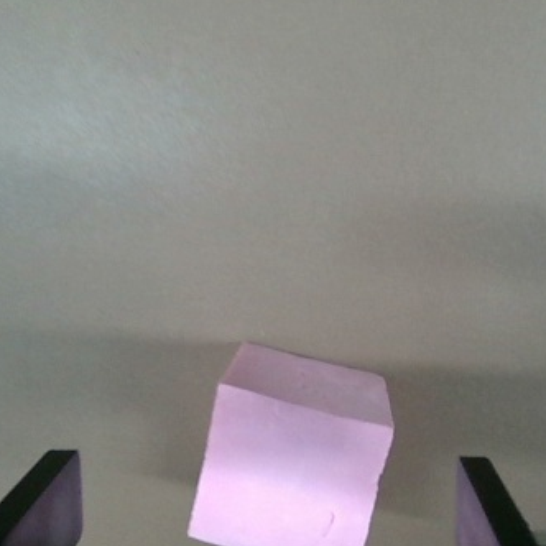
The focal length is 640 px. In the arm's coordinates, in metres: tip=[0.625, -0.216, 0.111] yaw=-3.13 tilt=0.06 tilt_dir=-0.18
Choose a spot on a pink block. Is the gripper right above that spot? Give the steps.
Pink block: pixel (298, 444)
Going straight down, the gripper lands at: (291, 409)
Offset right in the image: about 0.003 m
Offset up in the image: about -0.013 m
Image right, in the arm's axes = (cos(yaw), sin(yaw)) = (cos(-3.13), sin(-3.13)) = (-1.000, -0.012)
Image up, in the arm's axes = (-sin(yaw), cos(yaw)) = (0.012, -1.000)
Move = offset right * image right + offset up * image up = 0.003 * (-1.000, -0.012) + (-0.013) * (0.012, -1.000) = (-0.003, 0.013) m
Goal = tip + move = (0.625, -0.216) + (-0.003, 0.013) = (0.622, -0.203) m
Distance to move = sqrt((-0.003)^2 + 0.013^2) = 0.013 m
Lined up (within 0.02 m)? 0.013 < 0.02, so yes
